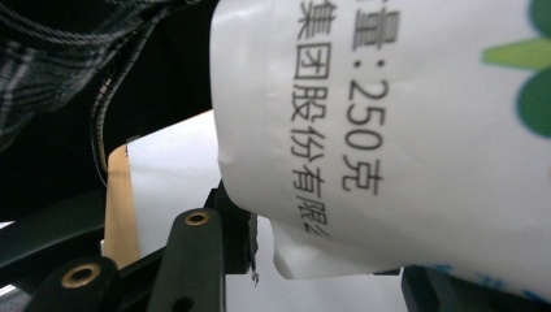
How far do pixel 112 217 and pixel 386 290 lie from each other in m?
0.269

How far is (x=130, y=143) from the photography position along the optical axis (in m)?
0.383

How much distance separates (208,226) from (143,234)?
19.8cm

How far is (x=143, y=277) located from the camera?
6.8cm

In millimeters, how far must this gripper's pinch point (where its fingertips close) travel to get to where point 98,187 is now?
365

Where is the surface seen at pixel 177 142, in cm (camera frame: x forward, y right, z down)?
(35.5, -12.3, -1.7)

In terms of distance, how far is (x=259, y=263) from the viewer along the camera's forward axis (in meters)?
0.191

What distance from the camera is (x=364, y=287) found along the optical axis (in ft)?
0.535

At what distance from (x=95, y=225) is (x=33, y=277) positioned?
0.295 feet

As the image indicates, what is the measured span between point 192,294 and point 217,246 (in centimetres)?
1.4

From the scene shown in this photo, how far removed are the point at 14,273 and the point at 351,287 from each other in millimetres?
347

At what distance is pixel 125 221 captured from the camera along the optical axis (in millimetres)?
279

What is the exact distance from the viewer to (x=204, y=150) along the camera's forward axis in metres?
0.323

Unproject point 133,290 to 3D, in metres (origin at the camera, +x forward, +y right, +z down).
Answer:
(0.066, -0.033, 0.032)

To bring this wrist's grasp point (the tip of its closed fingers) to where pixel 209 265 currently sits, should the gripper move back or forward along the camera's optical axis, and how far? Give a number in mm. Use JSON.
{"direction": "back", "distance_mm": 54}

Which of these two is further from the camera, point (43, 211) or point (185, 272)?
point (43, 211)

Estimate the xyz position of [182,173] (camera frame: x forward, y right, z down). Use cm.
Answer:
(29.7, -9.7, 1.9)

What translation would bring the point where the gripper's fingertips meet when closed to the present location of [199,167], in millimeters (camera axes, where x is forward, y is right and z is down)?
(187, -89, 6)

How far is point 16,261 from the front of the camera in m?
0.293

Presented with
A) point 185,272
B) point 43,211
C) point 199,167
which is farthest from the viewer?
point 43,211

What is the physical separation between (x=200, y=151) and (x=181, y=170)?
34 millimetres

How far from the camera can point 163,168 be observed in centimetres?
31.6

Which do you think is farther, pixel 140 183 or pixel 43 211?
pixel 43 211

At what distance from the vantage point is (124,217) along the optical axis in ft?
0.935

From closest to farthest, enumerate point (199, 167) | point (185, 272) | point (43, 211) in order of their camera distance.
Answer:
point (185, 272), point (199, 167), point (43, 211)
